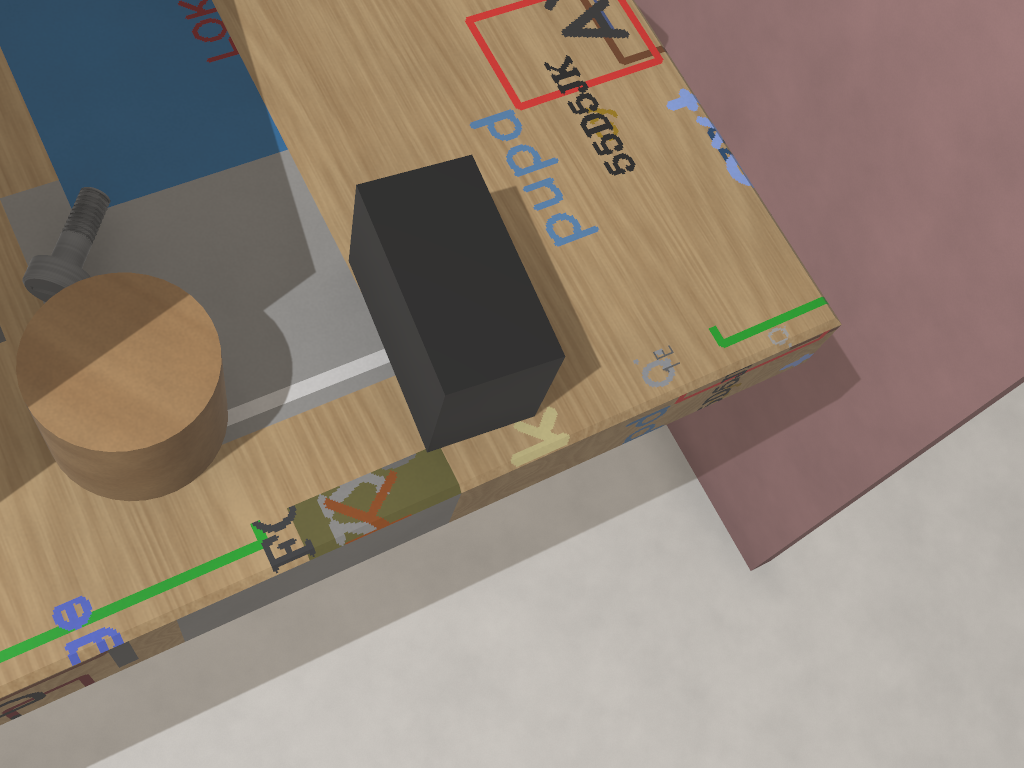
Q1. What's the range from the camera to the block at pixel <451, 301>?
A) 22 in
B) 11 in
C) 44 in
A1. B

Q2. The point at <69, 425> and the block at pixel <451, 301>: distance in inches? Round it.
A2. 3 in

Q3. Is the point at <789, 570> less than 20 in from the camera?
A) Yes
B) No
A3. B

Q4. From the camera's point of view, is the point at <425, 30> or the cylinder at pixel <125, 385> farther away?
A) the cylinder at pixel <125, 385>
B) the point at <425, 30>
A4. B

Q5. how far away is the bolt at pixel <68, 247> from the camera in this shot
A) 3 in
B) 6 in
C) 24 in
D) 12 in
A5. D

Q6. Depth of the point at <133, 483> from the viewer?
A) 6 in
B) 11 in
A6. B

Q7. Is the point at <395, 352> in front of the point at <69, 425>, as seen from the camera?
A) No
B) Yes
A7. A

